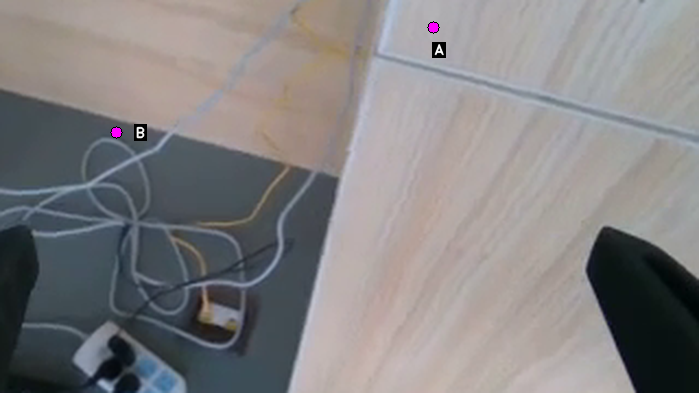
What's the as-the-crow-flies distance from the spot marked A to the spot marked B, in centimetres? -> 92.9
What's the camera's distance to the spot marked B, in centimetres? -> 121.1
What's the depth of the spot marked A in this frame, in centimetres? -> 39.3
